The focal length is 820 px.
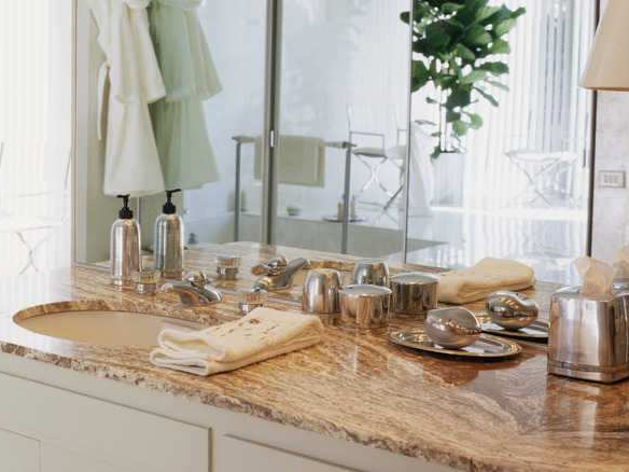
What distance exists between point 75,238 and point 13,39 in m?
3.19

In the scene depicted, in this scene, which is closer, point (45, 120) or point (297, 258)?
point (297, 258)

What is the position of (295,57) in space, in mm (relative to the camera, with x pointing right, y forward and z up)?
(-45, 1983, 430)

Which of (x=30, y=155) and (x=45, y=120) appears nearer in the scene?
(x=30, y=155)

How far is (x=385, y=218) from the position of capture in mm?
1885

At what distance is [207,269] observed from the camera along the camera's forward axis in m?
2.16

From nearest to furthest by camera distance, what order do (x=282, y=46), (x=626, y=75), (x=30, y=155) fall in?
1. (x=626, y=75)
2. (x=282, y=46)
3. (x=30, y=155)

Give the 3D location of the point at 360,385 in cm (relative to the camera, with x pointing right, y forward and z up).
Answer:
(7, 130, -24)

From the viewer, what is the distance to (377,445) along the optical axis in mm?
1075

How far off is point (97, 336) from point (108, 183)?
63cm

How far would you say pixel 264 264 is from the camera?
81.4 inches

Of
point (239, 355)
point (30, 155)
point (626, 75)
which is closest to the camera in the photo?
point (626, 75)

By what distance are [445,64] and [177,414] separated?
949 millimetres

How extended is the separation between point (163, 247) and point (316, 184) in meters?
0.49

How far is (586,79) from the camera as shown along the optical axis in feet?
3.76

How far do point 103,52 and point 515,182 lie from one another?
1316 millimetres

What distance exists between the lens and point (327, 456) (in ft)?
3.81

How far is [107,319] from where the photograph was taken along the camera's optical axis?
76.7 inches

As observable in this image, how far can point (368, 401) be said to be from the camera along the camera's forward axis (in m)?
1.22

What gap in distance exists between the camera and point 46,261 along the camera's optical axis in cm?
468

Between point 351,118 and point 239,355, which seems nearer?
point 239,355

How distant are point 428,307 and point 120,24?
124cm

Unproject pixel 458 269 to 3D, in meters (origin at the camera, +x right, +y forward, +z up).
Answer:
(0.32, 1.81, -0.07)
